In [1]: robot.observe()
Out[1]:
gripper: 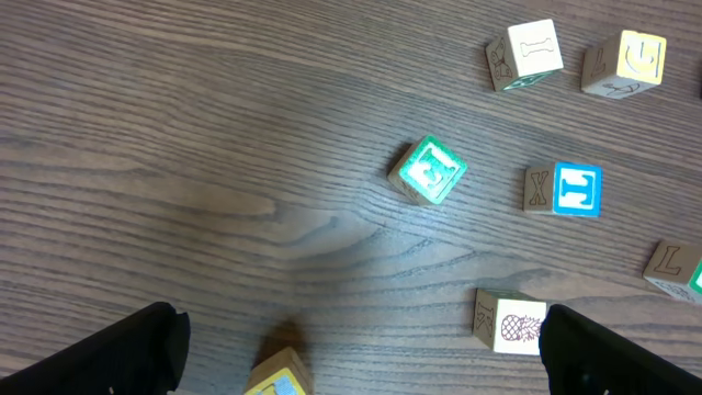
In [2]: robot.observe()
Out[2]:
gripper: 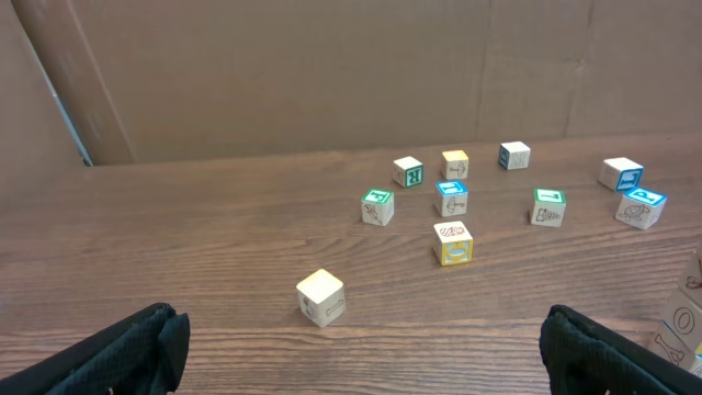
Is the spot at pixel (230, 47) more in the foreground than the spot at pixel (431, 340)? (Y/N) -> N.
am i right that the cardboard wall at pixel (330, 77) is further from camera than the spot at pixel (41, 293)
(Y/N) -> Y.
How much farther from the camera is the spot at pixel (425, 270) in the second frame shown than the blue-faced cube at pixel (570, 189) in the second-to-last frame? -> 141 millimetres.
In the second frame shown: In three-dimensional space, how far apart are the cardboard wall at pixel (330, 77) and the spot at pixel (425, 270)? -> Approximately 371 millimetres.
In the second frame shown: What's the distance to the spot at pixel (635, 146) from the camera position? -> Approximately 547 millimetres.
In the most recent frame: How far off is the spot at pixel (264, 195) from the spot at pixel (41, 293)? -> Approximately 266 millimetres.
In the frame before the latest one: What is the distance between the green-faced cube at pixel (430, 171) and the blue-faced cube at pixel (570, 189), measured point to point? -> Approximately 86 millimetres.
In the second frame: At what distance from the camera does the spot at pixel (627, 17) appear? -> Approximately 503 millimetres.
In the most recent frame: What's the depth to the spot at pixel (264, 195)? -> Approximately 509 millimetres.
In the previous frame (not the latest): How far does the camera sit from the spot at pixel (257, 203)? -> Approximately 221 millimetres.
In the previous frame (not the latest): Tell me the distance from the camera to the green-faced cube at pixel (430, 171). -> Approximately 201 millimetres.
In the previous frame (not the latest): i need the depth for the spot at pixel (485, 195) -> Approximately 237 millimetres.
